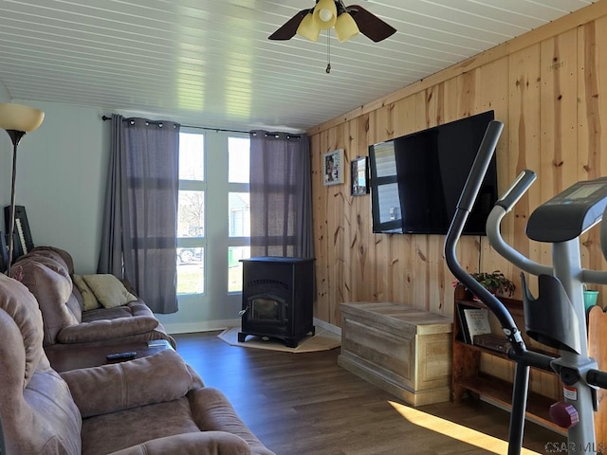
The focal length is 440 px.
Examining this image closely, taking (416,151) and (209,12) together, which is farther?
(416,151)

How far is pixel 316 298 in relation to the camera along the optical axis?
5.58 meters

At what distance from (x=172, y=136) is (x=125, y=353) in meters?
3.14

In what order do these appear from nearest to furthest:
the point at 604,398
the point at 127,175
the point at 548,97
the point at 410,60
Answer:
the point at 604,398 < the point at 548,97 < the point at 410,60 < the point at 127,175

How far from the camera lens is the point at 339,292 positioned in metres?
5.08

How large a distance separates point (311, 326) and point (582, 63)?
3.49 metres

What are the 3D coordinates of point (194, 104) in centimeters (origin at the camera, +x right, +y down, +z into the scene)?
(-112, -127, 453)

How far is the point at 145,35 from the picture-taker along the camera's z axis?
2.88 metres

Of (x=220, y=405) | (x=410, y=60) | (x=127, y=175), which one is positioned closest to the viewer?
(x=220, y=405)

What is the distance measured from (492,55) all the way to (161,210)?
3598mm

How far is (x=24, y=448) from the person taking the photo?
3.67 ft

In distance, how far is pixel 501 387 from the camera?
292 cm

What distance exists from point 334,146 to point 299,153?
23.9 inches

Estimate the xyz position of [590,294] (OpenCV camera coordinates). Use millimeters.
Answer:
(1486, 346, 2270)

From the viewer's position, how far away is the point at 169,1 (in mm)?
2463

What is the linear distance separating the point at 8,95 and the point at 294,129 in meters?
3.08

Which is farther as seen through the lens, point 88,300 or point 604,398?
point 88,300

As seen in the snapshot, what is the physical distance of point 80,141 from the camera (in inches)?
184

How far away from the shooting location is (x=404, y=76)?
3676 millimetres

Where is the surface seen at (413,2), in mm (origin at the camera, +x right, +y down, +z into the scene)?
(619, -1261, 2453)

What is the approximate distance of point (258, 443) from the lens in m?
1.48

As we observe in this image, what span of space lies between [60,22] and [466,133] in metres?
2.77
